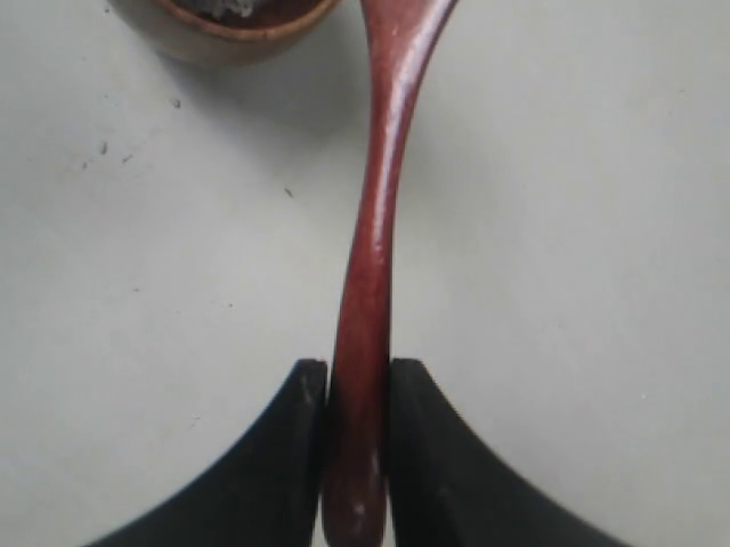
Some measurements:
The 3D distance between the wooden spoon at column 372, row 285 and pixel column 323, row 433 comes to 0.029 m.
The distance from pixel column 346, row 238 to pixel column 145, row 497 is 0.142 m.
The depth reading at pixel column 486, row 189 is 0.274 m.
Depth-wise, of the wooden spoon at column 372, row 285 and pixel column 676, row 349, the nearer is the wooden spoon at column 372, row 285.
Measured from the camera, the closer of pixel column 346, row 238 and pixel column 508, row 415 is pixel column 346, row 238.
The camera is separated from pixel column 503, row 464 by 0.079 m.
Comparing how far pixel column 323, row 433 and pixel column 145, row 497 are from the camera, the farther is pixel column 145, row 497.
